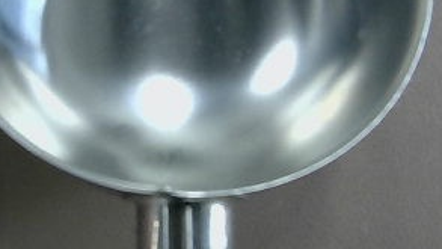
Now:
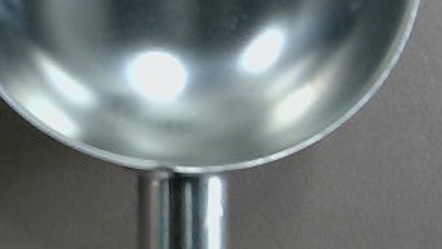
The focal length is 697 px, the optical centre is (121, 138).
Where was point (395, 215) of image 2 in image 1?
[438, 233]
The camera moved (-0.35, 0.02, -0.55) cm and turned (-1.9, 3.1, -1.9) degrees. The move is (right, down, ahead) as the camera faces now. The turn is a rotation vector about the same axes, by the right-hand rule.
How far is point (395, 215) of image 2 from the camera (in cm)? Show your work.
Same point in image 1: (438, 233)
Lens distortion: small
Without the rotation = (438, 233) rotated by (1.9, -3.1, 1.9) degrees = (390, 217)
Disparity in x = 390 - 395 = -5 px, too small to triangulate
Estimated depth ~ 18.7 cm
